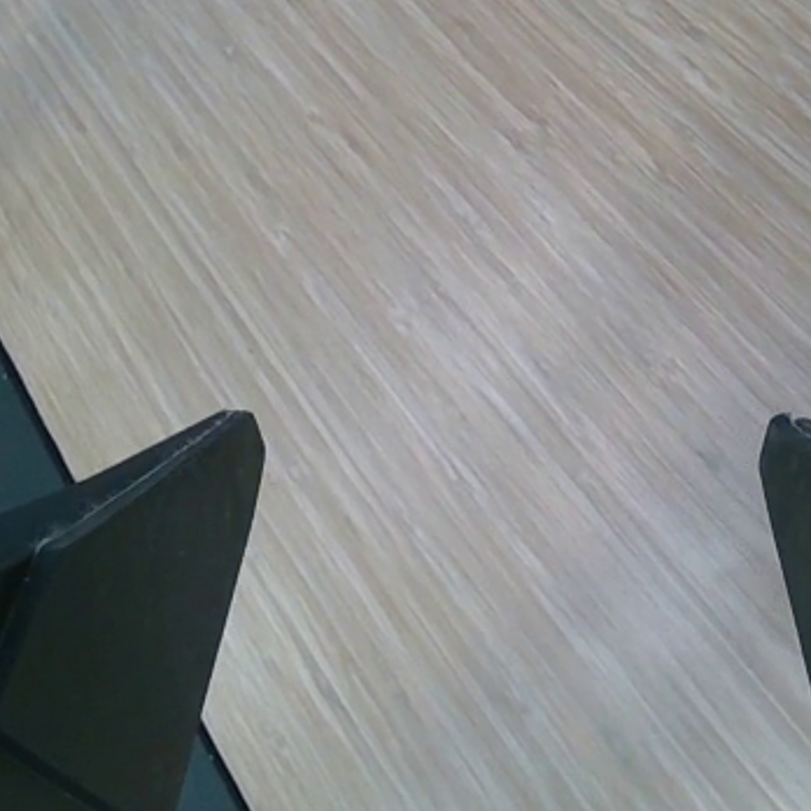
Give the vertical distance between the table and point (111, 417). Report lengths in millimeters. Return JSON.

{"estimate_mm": 0}

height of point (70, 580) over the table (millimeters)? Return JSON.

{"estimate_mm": 241}

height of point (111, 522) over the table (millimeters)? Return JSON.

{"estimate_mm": 234}

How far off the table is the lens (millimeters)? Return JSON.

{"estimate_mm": 304}

